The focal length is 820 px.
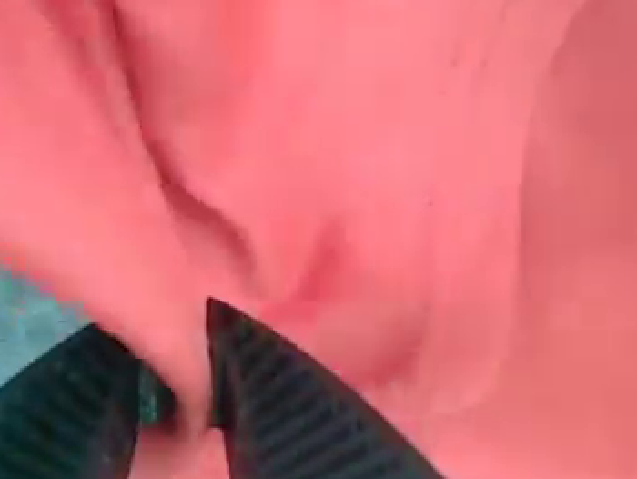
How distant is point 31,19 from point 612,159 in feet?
0.362

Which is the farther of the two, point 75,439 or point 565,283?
point 565,283

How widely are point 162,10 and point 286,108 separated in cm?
2.8

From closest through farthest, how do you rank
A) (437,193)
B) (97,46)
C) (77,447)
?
(77,447) < (97,46) < (437,193)

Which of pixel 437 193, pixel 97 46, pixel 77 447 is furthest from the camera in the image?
pixel 437 193

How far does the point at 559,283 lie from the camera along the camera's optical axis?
172 millimetres

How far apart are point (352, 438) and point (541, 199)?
80 mm

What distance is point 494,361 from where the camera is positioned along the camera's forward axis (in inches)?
6.95

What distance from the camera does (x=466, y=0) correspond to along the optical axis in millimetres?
145

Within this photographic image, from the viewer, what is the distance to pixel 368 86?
149 mm

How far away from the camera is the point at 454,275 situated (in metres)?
0.167

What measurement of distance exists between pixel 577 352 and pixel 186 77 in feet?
0.326

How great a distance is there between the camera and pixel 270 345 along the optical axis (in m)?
0.123

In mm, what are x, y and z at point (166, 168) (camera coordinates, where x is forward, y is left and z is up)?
(148, 28, 13)

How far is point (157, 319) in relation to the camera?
0.420 ft

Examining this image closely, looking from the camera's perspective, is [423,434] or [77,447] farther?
[423,434]

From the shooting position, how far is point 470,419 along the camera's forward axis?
0.181 m

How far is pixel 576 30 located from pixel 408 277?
2.18 inches

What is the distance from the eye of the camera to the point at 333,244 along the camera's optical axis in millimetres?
160

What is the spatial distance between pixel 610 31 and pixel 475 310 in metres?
0.059

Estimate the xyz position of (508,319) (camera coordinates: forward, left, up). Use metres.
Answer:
(0.174, -0.039, -0.016)

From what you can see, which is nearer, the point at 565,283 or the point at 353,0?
the point at 353,0

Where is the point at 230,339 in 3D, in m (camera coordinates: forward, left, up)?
(0.125, 0.013, -0.015)
